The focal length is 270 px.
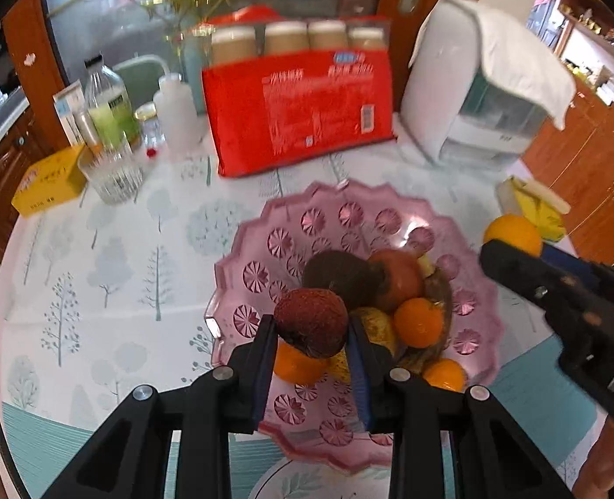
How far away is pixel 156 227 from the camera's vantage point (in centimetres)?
31.2

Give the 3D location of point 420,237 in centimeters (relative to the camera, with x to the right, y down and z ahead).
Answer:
(12.7, -1.4, 28.3)

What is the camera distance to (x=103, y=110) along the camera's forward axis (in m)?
0.287

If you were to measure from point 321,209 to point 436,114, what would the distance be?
0.260 metres

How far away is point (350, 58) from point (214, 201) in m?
0.268

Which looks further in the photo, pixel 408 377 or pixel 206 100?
pixel 206 100

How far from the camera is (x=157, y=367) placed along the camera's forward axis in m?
0.229

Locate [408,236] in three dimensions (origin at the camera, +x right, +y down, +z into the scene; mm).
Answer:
(114, -15, 288)

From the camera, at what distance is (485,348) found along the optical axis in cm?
20.6

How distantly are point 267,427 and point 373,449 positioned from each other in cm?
8.6

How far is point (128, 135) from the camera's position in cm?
35.2

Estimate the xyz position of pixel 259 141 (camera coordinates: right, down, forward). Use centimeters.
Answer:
(-6.0, -13.7, 31.8)

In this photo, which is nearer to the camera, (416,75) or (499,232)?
(499,232)

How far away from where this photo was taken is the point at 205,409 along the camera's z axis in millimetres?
60

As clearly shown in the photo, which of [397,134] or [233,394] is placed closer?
[233,394]

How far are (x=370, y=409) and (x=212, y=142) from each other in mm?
438

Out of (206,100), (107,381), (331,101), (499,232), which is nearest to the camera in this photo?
(499,232)

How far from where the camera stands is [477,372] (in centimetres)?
19.5

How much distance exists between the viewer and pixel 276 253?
26.2 cm

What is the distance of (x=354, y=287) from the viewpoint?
0.222 metres

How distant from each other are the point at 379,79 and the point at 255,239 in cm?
29.5

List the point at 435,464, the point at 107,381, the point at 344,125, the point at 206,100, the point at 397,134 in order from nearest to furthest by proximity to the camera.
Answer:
the point at 435,464 → the point at 107,381 → the point at 206,100 → the point at 344,125 → the point at 397,134

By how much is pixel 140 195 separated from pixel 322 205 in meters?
0.269
